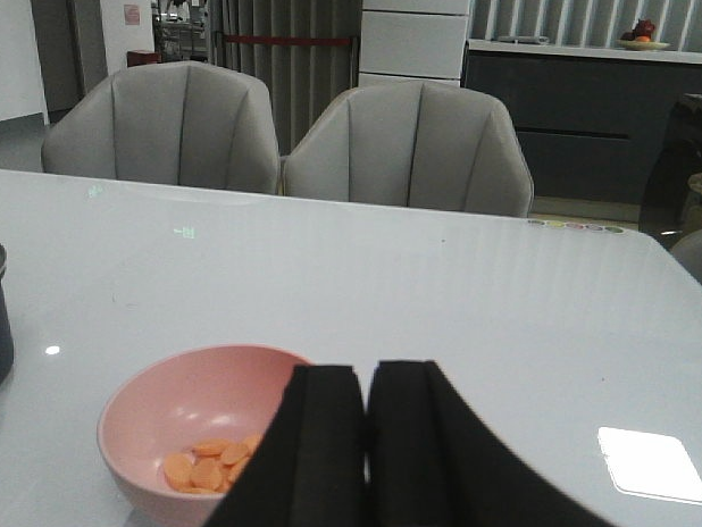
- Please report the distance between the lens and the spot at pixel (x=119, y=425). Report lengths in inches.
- 13.2 inches
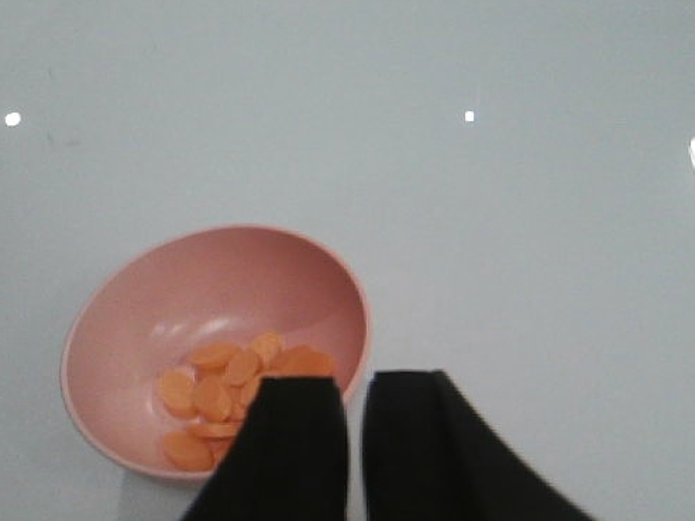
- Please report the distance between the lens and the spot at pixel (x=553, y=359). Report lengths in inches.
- 13.8 inches
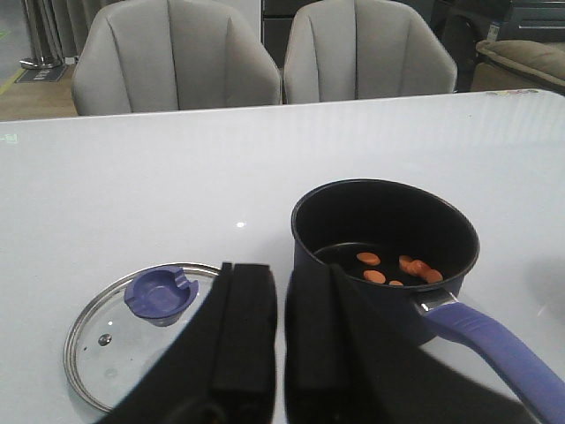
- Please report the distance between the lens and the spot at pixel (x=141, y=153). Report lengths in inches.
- 28.3 inches
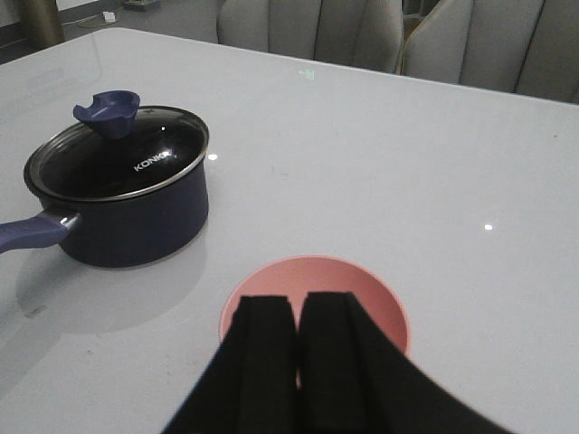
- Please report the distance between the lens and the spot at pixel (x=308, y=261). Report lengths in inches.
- 14.9 inches
